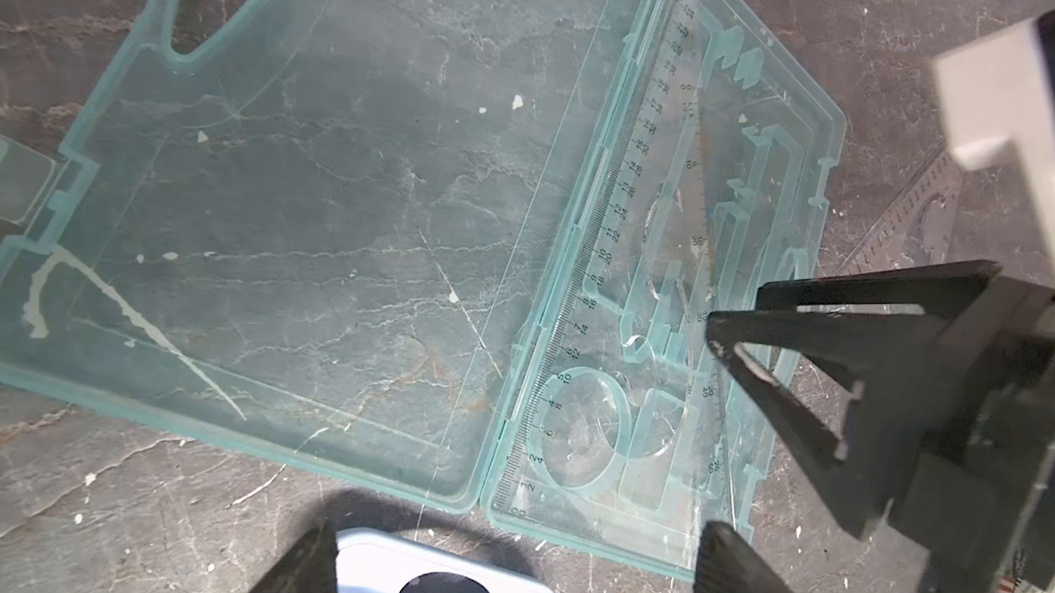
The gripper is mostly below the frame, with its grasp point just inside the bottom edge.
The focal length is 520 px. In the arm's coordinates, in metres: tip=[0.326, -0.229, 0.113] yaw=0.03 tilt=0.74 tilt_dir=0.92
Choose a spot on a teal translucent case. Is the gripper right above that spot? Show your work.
Teal translucent case: at (392, 228)
Spot straight below the gripper: (376, 450)
Error right in the picture ≈ 0.003 m
Error up in the picture ≈ 0.073 m
Picture right, in the arm's axes = (cos(yaw), sin(yaw)) = (cos(0.03), sin(0.03)) = (1.000, 0.030)
Picture up, in the arm's axes = (-sin(yaw), cos(yaw)) = (-0.030, 1.000)
Move = error right × picture right + error up × picture up = 0.003 × (1.000, 0.030) + 0.073 × (-0.030, 1.000) = (0.001, 0.073) m
Goal = tip + move = (0.326, -0.229) + (0.001, 0.073) = (0.327, -0.156) m
Length of the move = √(0.001² + 0.073²) = 0.073 m
Lined up (within 0.02 m)? 0.073 ≥ 0.02, so no
